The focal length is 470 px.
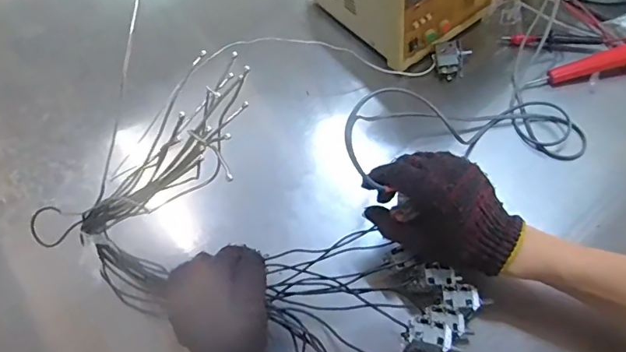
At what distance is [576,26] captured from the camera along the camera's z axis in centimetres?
69.5

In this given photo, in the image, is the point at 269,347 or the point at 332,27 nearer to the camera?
the point at 269,347

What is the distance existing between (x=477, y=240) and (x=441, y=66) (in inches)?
12.35

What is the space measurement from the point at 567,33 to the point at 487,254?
44.6cm

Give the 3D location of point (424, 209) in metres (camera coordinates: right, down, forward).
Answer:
(0.110, 0.032, 0.458)

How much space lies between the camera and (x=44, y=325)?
0.92m

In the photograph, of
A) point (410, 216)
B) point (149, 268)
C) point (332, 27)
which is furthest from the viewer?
point (332, 27)

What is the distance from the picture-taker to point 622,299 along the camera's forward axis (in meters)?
0.41

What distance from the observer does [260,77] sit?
71.5 centimetres

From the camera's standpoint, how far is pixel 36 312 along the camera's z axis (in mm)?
915

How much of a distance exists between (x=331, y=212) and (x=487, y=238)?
8.11 inches

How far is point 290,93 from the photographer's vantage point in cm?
71.7

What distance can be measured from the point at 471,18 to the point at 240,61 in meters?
0.37

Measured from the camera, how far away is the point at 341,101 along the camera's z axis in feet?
2.25

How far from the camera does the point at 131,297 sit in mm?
569

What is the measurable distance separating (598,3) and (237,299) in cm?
72.4

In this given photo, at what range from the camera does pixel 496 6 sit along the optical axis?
682mm

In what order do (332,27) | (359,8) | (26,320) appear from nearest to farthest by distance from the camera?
1. (359,8)
2. (332,27)
3. (26,320)

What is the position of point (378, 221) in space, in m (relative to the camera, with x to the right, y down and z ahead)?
(0.070, 0.047, 0.496)

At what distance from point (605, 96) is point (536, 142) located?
0.449ft

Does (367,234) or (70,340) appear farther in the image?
(70,340)

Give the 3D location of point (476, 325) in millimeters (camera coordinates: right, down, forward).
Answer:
(173, 156, 496)

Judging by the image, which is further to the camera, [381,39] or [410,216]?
[381,39]
